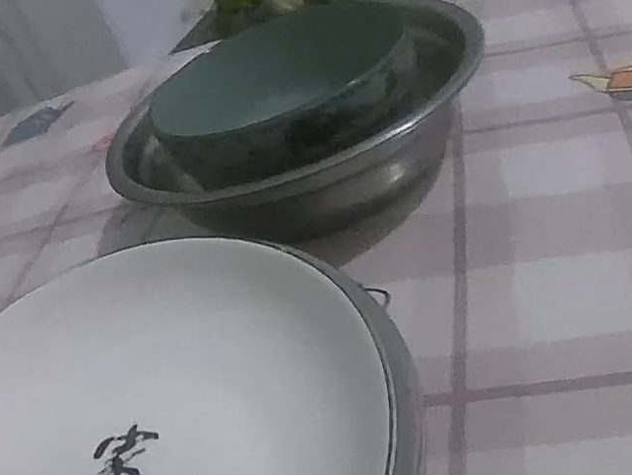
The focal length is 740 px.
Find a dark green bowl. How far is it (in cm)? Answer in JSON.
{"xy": [296, 89], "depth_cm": 27.2}
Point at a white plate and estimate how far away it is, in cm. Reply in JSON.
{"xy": [236, 369], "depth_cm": 20.1}
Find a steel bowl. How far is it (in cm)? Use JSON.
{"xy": [324, 195], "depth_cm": 26.1}
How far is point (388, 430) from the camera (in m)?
0.15
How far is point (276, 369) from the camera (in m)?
0.19
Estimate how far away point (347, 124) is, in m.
0.26
